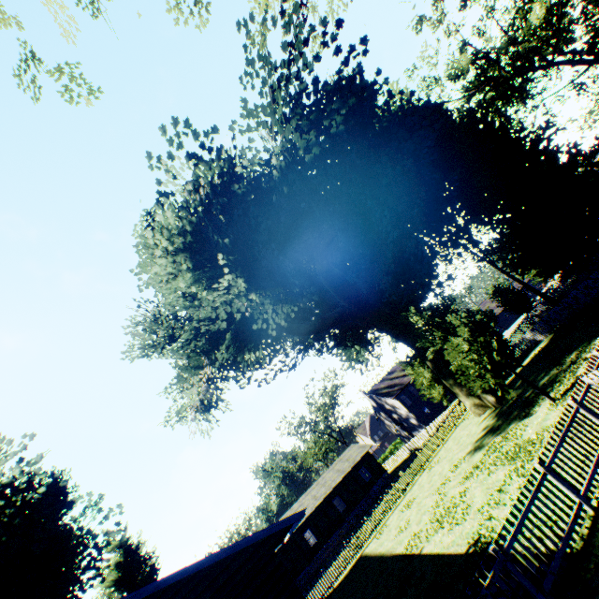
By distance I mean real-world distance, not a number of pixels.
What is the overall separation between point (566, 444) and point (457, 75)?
3298 cm

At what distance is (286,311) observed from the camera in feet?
64.9

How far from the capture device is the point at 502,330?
63344mm

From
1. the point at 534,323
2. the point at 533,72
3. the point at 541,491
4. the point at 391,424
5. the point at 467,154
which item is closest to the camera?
the point at 541,491

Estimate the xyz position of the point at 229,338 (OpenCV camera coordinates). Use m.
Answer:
(-5.16, 2.88, 22.17)

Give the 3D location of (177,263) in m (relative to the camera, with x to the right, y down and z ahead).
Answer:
(-7.81, -2.30, 19.16)

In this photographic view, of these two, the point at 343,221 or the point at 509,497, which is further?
the point at 343,221

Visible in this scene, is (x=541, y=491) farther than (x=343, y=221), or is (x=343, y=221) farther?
(x=343, y=221)

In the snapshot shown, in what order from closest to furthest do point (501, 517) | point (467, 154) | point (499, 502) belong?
1. point (501, 517)
2. point (499, 502)
3. point (467, 154)

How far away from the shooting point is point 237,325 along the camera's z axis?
22.3 metres

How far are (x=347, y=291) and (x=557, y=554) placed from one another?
1916 centimetres

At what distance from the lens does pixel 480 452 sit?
57.8 feet

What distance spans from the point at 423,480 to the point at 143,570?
938 inches

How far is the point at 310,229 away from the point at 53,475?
19638 millimetres

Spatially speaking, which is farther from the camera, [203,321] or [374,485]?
[374,485]

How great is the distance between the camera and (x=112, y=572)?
2480 centimetres

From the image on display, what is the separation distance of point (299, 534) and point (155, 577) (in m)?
16.0

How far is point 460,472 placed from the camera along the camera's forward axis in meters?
17.5

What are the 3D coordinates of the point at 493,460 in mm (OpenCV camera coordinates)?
(9266, 7658, 14289)

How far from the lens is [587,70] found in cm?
2827

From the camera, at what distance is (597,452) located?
776cm

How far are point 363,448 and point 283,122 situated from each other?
4120cm

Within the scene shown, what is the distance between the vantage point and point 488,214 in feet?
85.1
